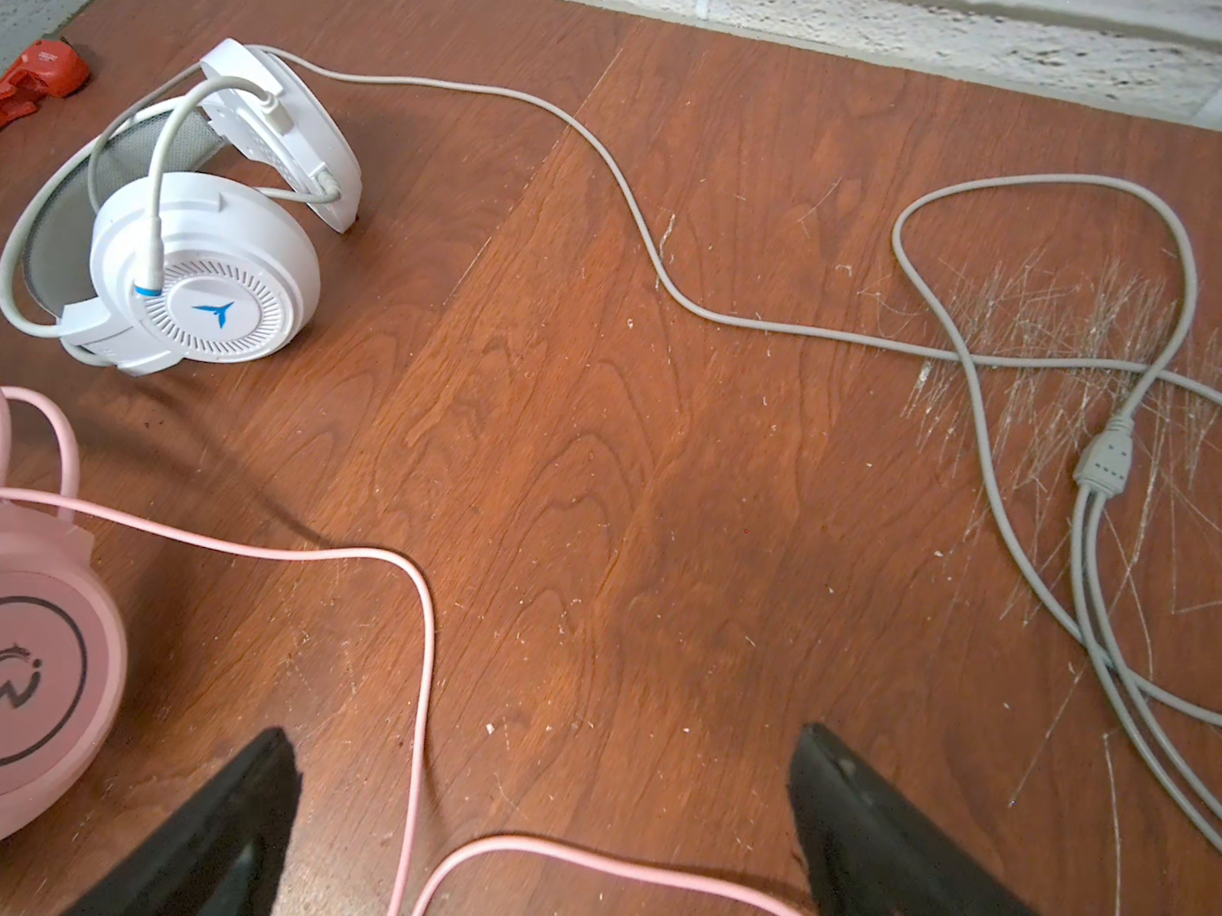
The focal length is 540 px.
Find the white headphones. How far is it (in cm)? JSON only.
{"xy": [202, 258], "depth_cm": 24.2}
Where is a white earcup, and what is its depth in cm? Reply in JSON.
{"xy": [234, 305], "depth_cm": 26.5}
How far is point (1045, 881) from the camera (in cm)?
18.2
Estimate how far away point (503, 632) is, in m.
0.238
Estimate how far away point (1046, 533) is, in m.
0.223
